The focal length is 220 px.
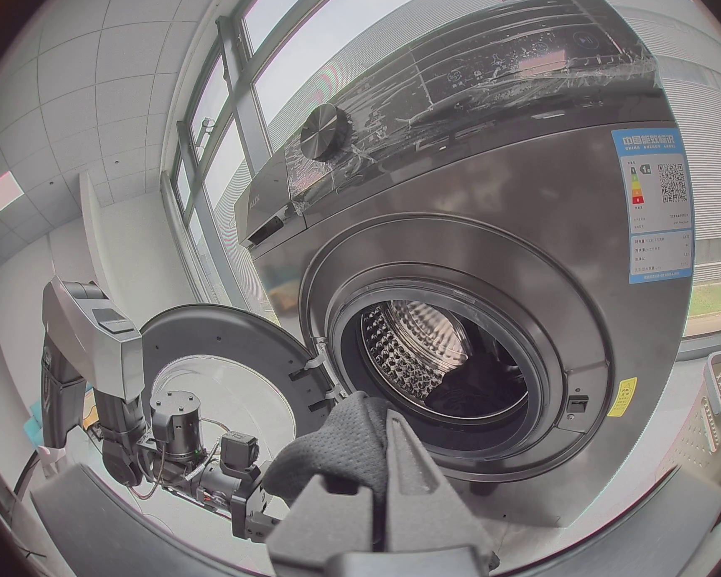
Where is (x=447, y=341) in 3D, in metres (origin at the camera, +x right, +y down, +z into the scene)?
(0.230, 0.142, 0.543)

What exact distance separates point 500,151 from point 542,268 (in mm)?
94

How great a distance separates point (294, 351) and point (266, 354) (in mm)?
49

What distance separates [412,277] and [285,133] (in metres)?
1.369

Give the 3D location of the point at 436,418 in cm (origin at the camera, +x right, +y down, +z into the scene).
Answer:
(14.8, 25.6, 37.0)

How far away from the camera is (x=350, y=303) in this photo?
288 mm

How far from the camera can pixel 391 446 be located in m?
0.064

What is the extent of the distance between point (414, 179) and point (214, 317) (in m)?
0.352

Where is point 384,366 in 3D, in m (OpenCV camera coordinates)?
(0.050, 0.166, 0.440)

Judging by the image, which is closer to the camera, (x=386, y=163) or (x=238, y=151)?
(x=386, y=163)

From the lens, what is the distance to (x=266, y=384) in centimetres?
35.1

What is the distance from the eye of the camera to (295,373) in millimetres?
360

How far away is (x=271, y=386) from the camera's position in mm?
354

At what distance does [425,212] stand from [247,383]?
1.253 feet

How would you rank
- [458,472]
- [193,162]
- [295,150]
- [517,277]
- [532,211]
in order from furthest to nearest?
1. [193,162]
2. [458,472]
3. [295,150]
4. [517,277]
5. [532,211]

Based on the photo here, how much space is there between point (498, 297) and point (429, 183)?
0.116 m

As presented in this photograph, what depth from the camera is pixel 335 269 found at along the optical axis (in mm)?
279

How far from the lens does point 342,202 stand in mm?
222

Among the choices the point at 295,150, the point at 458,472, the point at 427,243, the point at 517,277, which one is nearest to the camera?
the point at 517,277

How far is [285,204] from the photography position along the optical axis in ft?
0.875

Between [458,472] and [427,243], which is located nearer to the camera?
[427,243]

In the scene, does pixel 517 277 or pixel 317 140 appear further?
pixel 317 140

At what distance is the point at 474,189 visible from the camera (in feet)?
0.474
